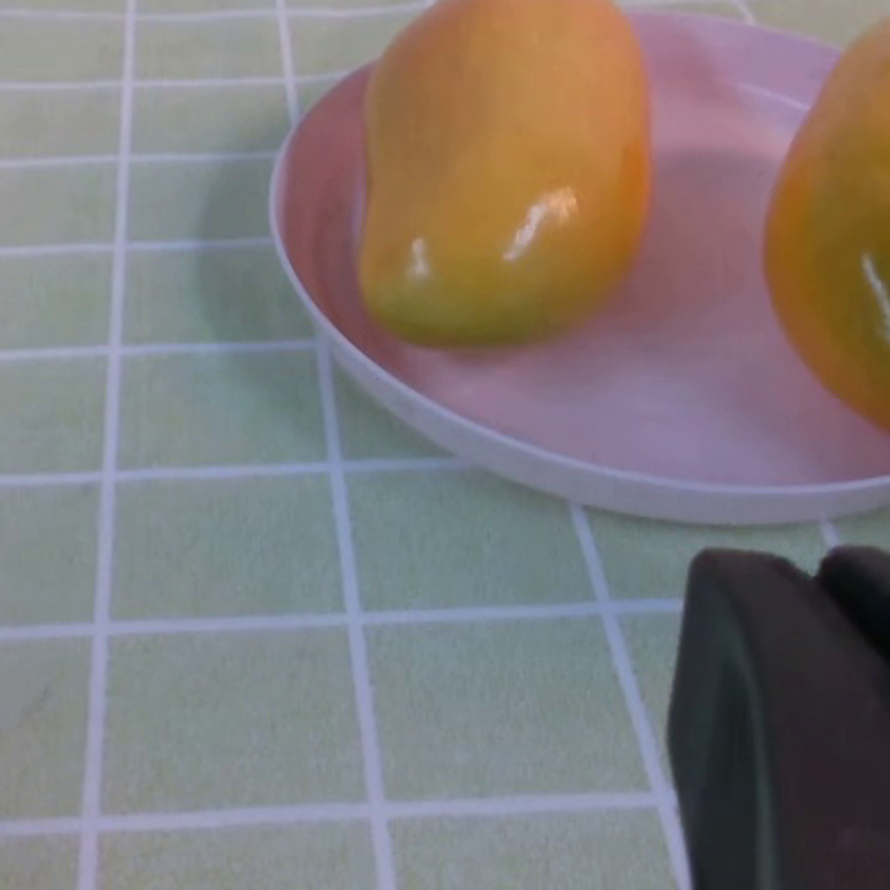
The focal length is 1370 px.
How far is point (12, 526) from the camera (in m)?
0.278
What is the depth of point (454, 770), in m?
0.235
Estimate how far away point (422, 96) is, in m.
0.301
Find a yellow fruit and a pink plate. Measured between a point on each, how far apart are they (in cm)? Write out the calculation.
Yellow fruit: pixel (506, 212), depth ≈ 27.3 cm
Pink plate: pixel (677, 406), depth ≈ 29.7 cm
Difference in the image plane ≈ 5.7 cm
Depth difference = 29.7 - 27.3 = 2.4 cm
Straight-line distance = √(difference in the image plane² + depth difference²) = √(5.7² + 2.4²) = 6.2 cm
